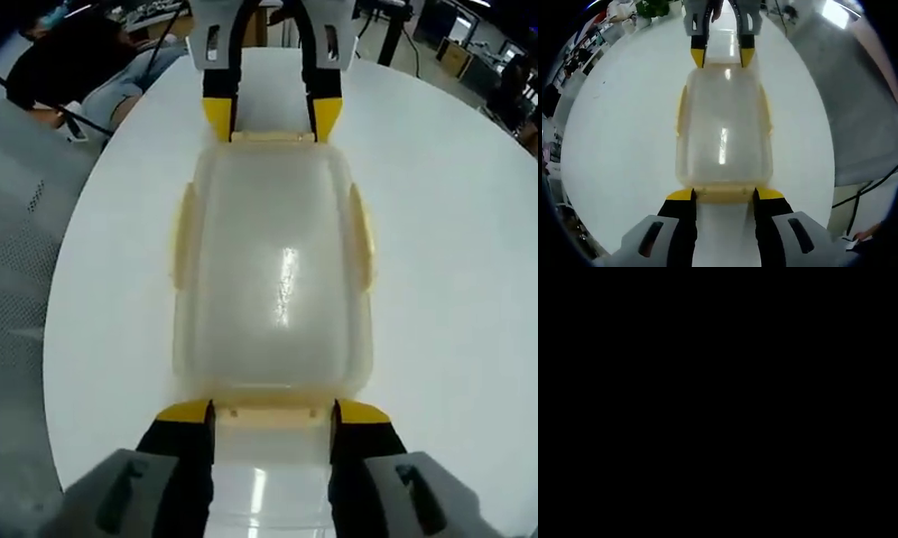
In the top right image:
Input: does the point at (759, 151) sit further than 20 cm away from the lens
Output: no
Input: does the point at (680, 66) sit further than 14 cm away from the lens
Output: yes
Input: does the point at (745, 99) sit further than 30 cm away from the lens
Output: no
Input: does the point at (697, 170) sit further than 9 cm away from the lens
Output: yes
